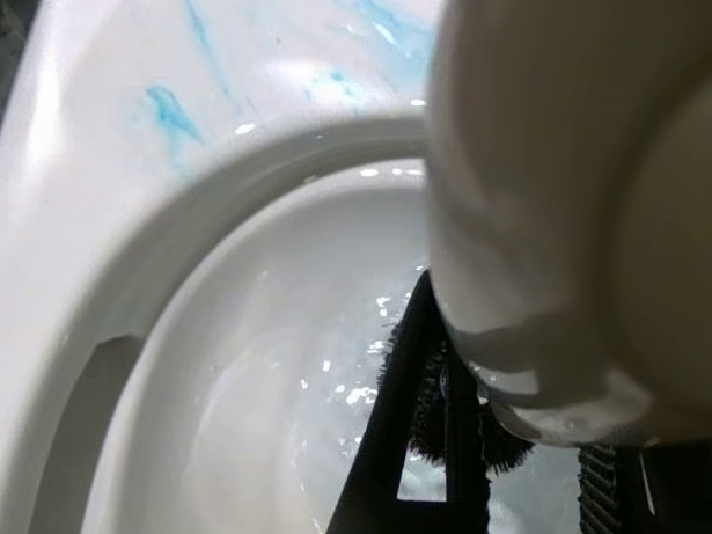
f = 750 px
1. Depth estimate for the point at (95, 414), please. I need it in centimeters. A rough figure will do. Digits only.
33
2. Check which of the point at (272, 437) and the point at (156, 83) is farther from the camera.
point at (272, 437)
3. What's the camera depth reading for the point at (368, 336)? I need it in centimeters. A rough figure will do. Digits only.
41
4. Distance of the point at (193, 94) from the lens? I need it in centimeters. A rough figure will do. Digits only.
28
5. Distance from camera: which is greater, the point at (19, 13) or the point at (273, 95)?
point at (19, 13)
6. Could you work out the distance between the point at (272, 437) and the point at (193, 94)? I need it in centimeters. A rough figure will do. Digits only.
20
